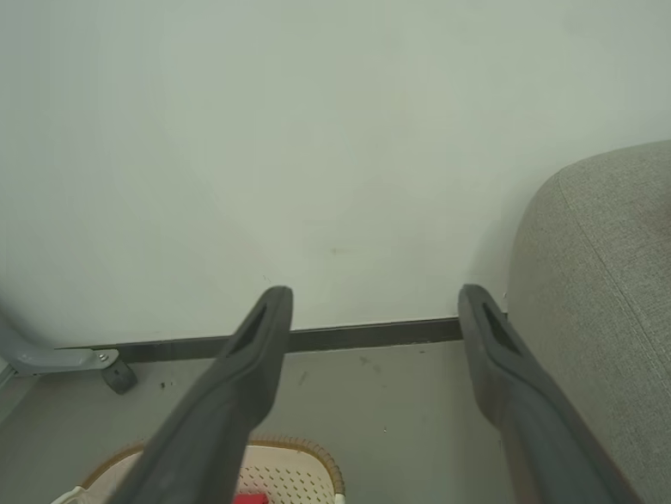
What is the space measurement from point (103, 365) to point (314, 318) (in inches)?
15.49

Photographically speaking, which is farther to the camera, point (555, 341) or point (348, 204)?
point (348, 204)

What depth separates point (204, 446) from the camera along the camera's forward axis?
0.069 m

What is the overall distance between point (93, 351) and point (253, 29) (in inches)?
25.30

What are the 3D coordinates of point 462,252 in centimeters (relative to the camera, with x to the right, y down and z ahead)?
(18.4, 0.0, 59.1)

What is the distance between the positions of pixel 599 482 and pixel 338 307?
2.115 feet

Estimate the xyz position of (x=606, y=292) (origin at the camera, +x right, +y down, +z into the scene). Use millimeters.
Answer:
(190, 28, 270)

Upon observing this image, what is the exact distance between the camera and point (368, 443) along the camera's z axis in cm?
58.2

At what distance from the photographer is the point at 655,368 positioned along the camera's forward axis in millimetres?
210

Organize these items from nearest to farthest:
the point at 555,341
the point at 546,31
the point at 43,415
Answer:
the point at 555,341 → the point at 546,31 → the point at 43,415

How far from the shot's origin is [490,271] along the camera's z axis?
0.599 metres

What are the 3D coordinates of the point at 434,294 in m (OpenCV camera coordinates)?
(0.155, 0.066, 0.642)

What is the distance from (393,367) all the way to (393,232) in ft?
0.773

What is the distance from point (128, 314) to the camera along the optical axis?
78.9 cm

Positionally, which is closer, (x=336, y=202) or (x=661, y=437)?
(x=661, y=437)

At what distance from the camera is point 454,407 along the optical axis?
0.587 metres

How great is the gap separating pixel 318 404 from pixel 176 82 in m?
0.486

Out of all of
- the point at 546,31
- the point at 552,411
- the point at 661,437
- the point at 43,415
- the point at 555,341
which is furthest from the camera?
the point at 43,415

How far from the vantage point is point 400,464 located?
542mm

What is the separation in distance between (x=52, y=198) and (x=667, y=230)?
76.2 centimetres

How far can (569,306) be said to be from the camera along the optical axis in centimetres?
30.4

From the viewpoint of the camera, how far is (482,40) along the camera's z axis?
44.3cm

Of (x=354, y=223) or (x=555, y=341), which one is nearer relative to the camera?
(x=555, y=341)
